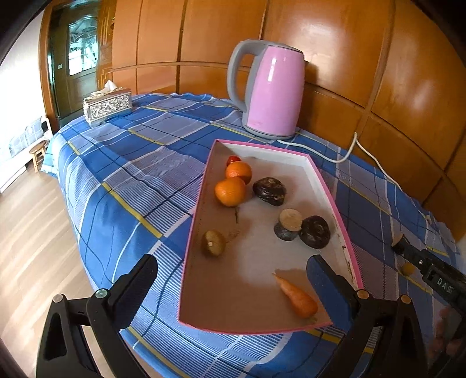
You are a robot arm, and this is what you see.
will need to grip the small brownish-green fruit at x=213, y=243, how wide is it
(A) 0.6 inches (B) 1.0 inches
B
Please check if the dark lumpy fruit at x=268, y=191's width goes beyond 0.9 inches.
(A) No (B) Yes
B
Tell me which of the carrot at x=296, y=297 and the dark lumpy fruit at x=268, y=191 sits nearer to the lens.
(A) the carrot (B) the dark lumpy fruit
A
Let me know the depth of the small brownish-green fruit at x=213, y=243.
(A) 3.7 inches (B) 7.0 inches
B
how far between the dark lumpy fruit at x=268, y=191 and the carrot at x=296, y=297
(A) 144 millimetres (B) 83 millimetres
A
